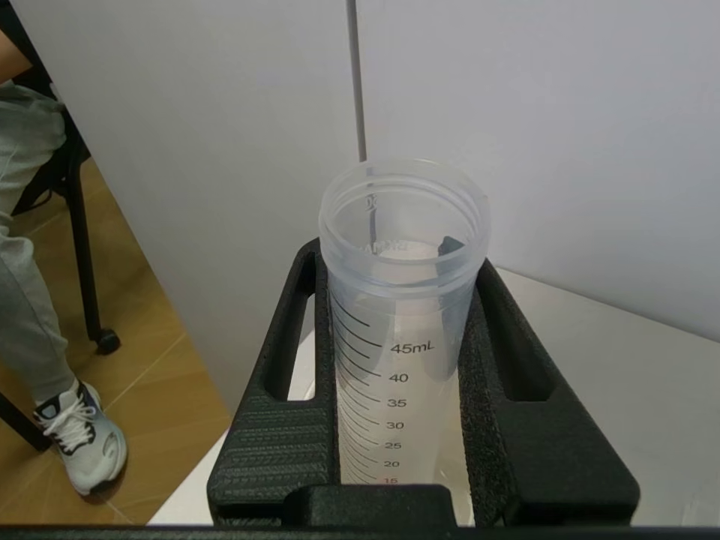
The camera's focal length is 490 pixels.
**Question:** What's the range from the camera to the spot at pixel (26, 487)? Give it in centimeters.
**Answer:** 107.8 centimeters

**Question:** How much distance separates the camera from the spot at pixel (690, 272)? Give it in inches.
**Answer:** 10.5 inches

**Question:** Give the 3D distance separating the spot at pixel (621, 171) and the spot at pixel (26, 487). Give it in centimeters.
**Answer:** 133.6 centimeters

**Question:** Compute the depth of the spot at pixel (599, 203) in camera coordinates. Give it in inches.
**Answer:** 10.7 inches

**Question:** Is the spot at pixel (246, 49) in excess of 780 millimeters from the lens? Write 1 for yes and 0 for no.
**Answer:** 0

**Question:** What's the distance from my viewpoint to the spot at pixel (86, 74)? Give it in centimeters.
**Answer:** 49.2 centimeters

